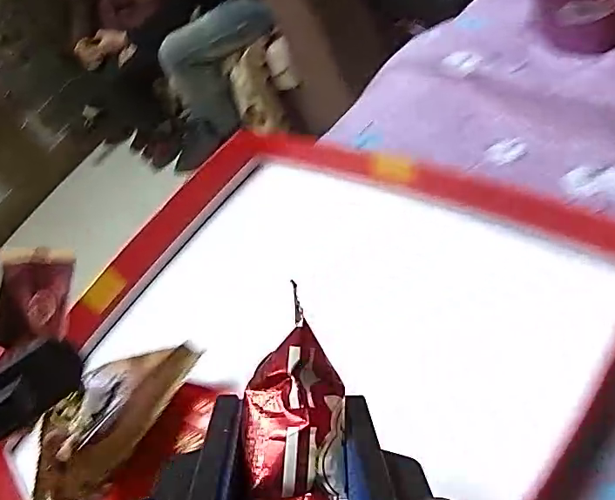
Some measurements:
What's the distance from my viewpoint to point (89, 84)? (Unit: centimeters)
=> 271.2 cm.
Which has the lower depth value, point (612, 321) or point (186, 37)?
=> Point (612, 321), by the look of it.
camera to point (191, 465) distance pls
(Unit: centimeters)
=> 9.2 cm, roughly.
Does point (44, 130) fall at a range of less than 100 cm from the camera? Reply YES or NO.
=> NO
